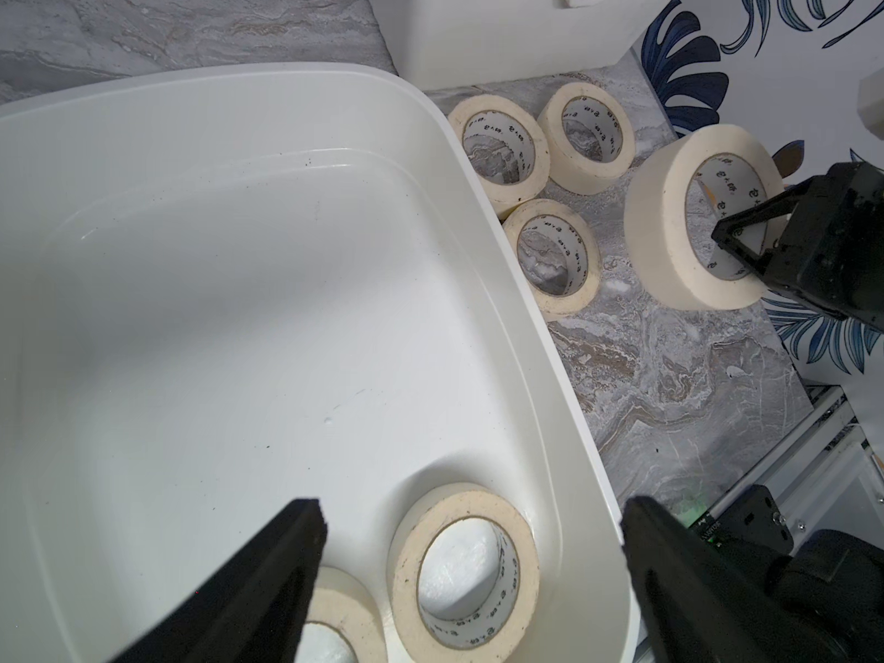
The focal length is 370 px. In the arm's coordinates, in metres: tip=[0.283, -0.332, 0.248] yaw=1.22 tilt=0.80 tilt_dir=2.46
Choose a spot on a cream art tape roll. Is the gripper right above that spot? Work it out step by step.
Cream art tape roll: at (483, 636)
Spot straight below the gripper: (383, 455)
Error right in the image ≈ 0.077 m
Error up in the image ≈ -0.117 m
Image right, in the arm's axes = (cos(yaw), sin(yaw)) = (cos(1.22), sin(1.22)) = (0.344, 0.939)
Image up, in the arm's axes = (-sin(yaw), cos(yaw)) = (-0.939, 0.344)
Move = error right × image right + error up × image up = 0.077 × (0.344, 0.939) + (-0.117) × (-0.939, 0.344) = (0.136, 0.032) m
Target = tip + move = (0.283, -0.332) + (0.136, 0.032) = (0.419, -0.300) m
Length of the move = √(0.136² + 0.032²) = 0.140 m
Lined up (within 0.02 m)? 0.140 ≥ 0.02, so no
